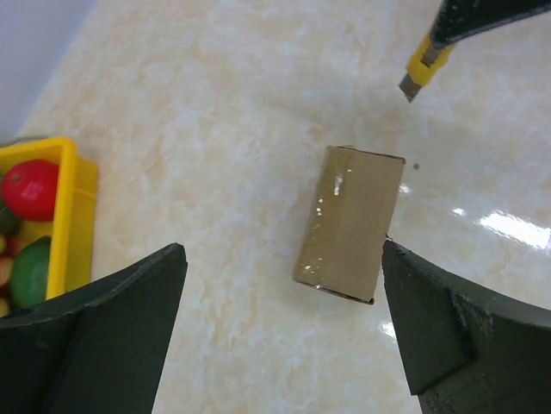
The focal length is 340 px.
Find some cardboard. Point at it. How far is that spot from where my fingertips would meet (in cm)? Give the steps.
Where the fingertips would meet: pixel (282, 251), depth: about 14.9 cm
Cardboard: pixel (356, 191), depth: about 25.5 cm
Forward = object depth - fingertip depth = 25.5 - 14.9 = 10.6 cm
Right of the fingertips: about 5.7 cm
Down from the fingertips: about -3.1 cm
Straight-line distance = sqrt(forward^2 + right^2 + down^2) = sqrt(10.6^2 + 5.7^2 + (-3.1)^2) = 12.4 cm
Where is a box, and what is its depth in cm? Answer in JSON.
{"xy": [71, 228], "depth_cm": 38.9}
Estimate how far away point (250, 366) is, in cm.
34.7
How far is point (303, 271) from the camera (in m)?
0.252
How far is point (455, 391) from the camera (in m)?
0.084
